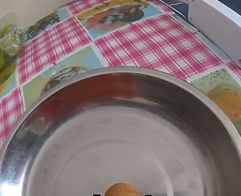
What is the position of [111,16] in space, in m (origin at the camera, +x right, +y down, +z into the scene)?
(-0.014, -0.140, 0.287)

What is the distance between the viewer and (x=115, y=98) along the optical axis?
0.596 feet

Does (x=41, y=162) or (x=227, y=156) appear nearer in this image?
(x=227, y=156)

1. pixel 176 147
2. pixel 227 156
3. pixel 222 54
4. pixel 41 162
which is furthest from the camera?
pixel 222 54

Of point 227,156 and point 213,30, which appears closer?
point 227,156

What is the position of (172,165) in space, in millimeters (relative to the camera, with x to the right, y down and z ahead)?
(44, 56, 144)

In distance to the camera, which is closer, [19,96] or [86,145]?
[86,145]

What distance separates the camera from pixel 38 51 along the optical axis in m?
0.285

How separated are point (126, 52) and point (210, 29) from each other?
0.115 metres

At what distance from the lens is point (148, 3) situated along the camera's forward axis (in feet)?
0.950

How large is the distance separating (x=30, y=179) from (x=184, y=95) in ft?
0.562

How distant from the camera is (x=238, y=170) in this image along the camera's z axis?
0.345 ft

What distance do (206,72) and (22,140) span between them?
21.1 centimetres

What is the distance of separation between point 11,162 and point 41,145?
38 millimetres

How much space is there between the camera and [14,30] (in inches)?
10.77

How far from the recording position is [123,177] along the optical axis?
14.8 centimetres

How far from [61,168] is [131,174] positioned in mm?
71

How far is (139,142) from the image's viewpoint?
162 mm

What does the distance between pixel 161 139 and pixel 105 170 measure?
5.8 cm

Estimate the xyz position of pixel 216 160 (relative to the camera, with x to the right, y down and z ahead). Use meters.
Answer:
(0.078, 0.045, 0.128)

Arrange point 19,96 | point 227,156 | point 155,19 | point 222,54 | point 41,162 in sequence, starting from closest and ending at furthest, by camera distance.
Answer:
point 227,156, point 41,162, point 222,54, point 19,96, point 155,19

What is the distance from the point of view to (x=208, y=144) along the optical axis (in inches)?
5.32

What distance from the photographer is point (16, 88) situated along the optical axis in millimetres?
246
